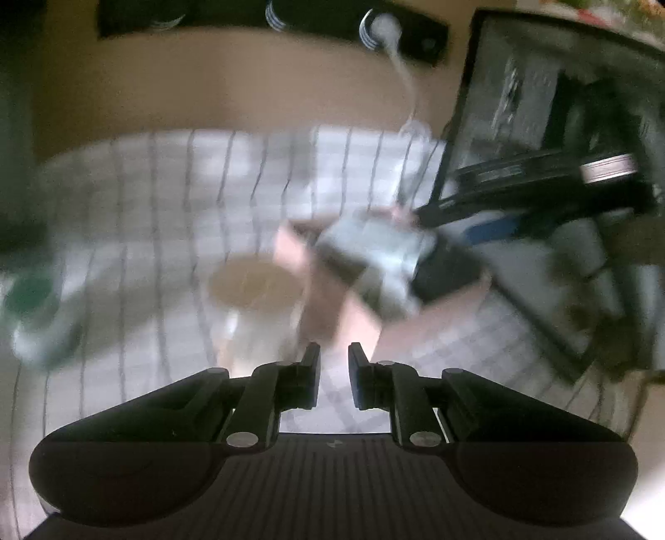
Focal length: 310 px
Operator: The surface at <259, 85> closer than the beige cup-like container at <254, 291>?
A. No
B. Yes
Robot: A.
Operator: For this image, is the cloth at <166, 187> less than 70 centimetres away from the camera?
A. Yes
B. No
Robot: A.
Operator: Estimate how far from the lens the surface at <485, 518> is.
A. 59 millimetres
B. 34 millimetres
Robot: B.
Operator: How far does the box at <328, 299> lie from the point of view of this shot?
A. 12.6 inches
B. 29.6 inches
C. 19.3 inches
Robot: A.
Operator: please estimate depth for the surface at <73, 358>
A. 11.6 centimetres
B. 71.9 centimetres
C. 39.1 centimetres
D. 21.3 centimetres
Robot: D.
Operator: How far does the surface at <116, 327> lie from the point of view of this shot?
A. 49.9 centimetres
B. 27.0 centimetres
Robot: B.
